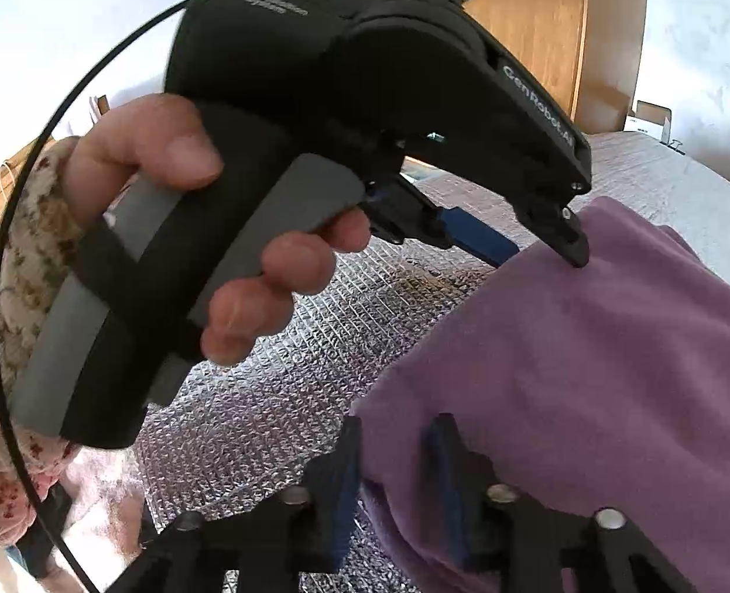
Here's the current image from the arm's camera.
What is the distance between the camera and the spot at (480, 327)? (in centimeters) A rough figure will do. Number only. 15
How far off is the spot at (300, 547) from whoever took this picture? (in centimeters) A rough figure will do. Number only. 6
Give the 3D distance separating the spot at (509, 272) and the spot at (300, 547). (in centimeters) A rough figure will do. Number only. 15
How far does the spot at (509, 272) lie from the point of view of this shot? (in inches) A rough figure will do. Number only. 7
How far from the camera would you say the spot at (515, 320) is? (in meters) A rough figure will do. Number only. 0.15
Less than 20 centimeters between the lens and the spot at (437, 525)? Yep
